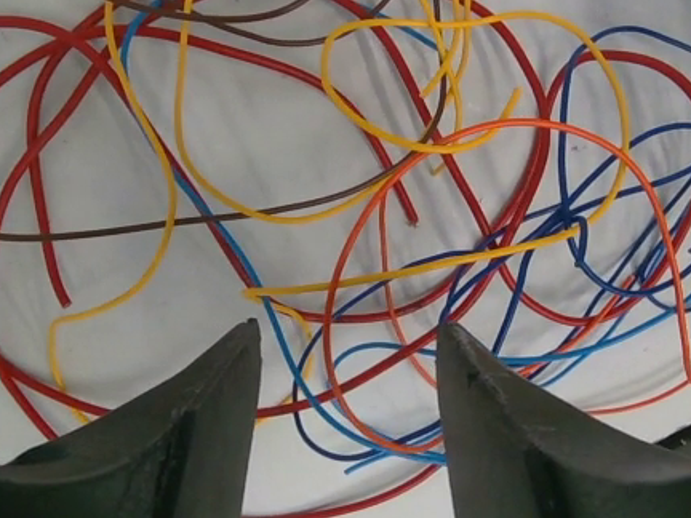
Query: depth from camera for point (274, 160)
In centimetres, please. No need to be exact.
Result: 21 cm.
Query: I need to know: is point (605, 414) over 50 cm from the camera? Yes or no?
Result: No.
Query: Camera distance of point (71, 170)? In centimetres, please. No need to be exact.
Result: 20 cm.
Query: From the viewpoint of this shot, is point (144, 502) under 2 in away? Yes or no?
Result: No.
